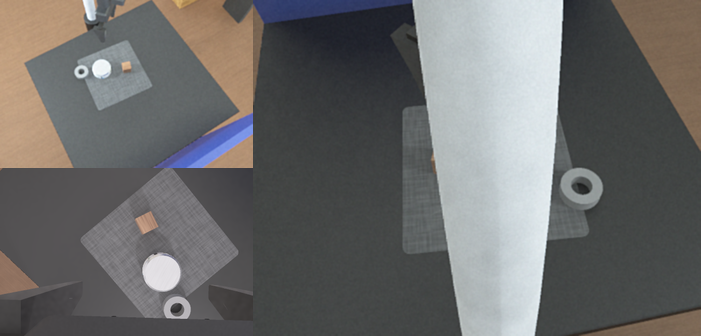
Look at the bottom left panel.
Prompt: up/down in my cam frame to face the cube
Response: It's up.

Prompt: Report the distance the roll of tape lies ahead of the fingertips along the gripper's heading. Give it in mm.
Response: 249 mm.

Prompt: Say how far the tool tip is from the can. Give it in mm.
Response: About 240 mm from the can.

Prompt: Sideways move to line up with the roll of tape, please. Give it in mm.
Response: Approximately 83 mm to the right.

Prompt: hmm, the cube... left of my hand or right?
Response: I'm going with right.

